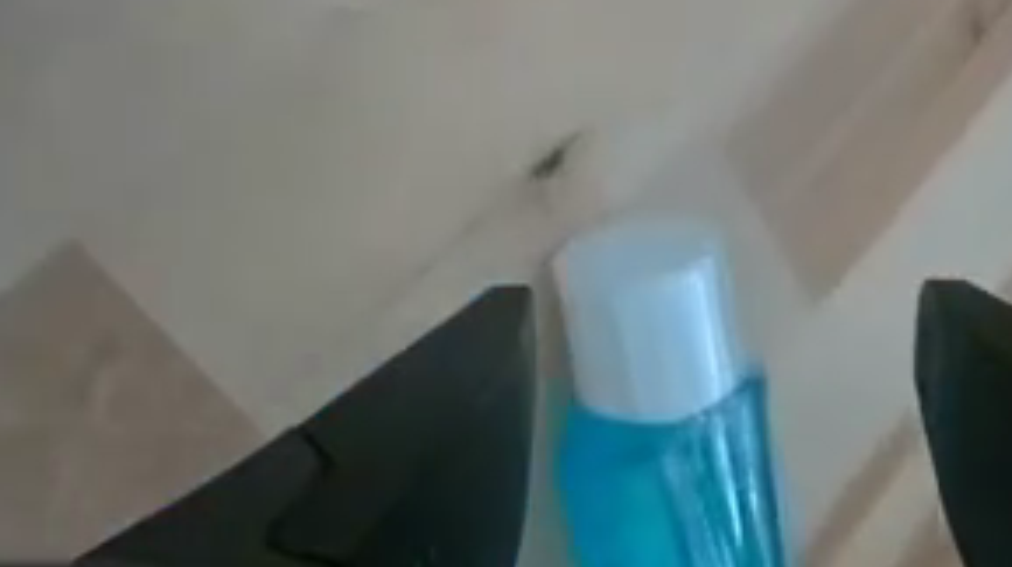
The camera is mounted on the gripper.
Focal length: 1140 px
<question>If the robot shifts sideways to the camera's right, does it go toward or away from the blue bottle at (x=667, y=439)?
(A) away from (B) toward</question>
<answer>(B) toward</answer>
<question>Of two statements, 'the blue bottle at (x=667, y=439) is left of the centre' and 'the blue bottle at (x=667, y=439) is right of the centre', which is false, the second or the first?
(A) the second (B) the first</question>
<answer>(B) the first</answer>
